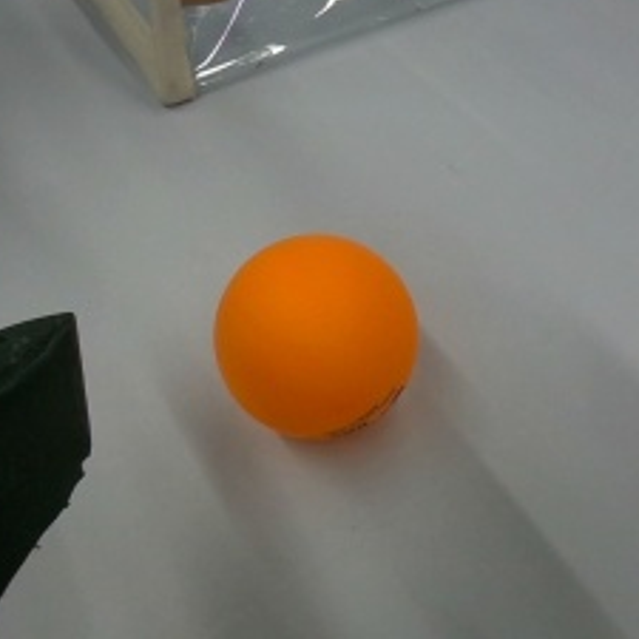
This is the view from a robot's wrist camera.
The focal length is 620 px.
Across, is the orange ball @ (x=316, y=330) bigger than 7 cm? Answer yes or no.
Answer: No.
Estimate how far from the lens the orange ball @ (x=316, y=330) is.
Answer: 11 cm from the camera.
